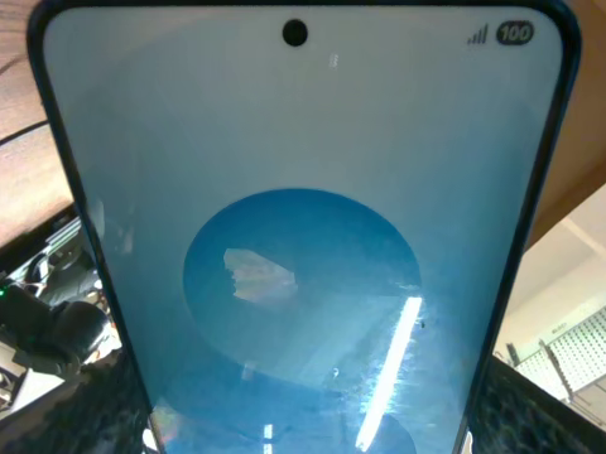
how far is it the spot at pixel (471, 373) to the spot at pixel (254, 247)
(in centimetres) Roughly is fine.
5 cm
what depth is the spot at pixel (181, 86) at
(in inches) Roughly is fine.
2 in
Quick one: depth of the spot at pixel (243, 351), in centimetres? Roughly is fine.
8 cm
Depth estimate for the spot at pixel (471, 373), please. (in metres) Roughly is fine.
0.08 m
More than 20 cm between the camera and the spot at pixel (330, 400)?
no
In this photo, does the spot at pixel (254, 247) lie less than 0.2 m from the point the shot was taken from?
yes
